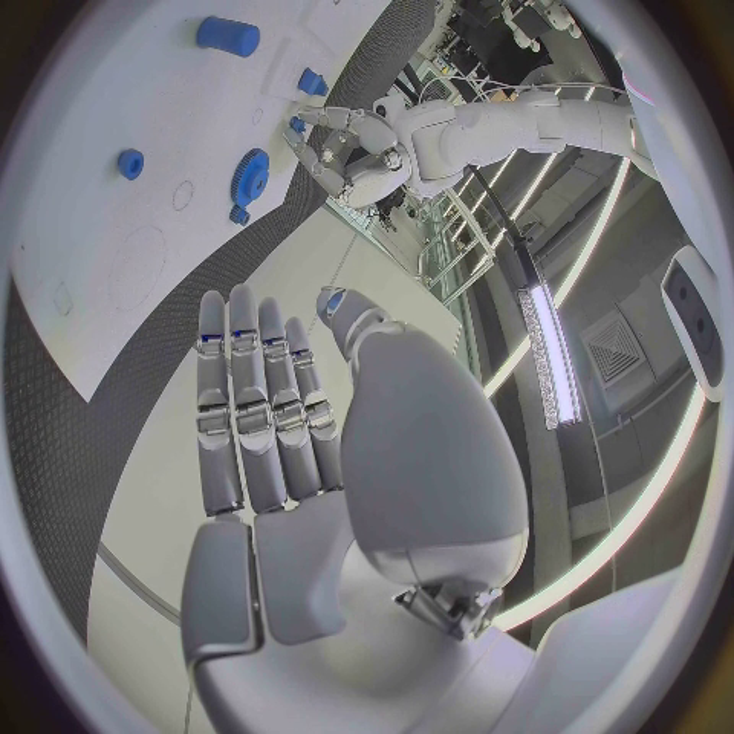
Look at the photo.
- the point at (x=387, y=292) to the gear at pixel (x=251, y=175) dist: 994 mm
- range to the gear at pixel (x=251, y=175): 181 mm
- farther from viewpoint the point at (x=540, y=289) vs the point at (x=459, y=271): the point at (x=459, y=271)
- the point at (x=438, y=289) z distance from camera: 2446 mm
